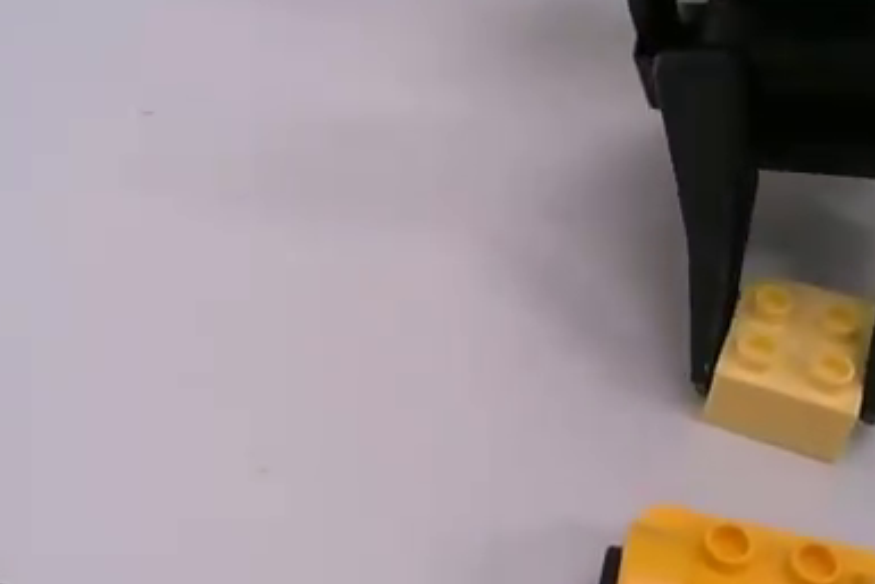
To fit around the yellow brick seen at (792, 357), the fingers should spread 31 millimetres.
